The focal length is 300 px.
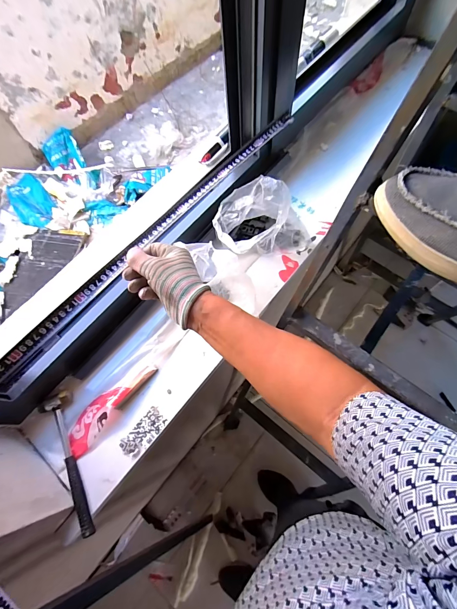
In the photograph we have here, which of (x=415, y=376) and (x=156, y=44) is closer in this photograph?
(x=415, y=376)

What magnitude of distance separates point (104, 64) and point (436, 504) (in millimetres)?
2524

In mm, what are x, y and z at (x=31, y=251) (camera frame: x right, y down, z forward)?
(-1183, -317, 1825)

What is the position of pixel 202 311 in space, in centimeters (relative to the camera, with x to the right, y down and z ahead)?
(-3.3, 0.9, 38.7)

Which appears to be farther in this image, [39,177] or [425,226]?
[39,177]

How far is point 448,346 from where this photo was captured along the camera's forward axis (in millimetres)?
1410

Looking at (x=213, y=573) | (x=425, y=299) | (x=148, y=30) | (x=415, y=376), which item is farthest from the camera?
(x=148, y=30)

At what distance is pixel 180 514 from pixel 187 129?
7.197 feet

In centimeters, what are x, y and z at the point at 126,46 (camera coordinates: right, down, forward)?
(-64.1, -163.0, 192.3)

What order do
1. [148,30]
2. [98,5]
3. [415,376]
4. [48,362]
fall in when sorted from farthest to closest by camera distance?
[148,30]
[98,5]
[415,376]
[48,362]

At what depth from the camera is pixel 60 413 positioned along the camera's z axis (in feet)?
1.90

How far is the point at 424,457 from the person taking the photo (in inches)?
8.36

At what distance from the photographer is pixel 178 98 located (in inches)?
85.73

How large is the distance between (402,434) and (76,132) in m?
2.49

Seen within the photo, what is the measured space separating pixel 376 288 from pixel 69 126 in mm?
2133

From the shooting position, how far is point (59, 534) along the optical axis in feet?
1.70

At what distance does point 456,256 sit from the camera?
12.29 inches

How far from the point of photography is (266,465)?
4.113ft

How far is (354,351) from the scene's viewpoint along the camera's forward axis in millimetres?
591

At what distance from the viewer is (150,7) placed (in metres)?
1.85

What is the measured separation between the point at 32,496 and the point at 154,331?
0.33 m

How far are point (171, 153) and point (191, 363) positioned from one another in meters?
1.89
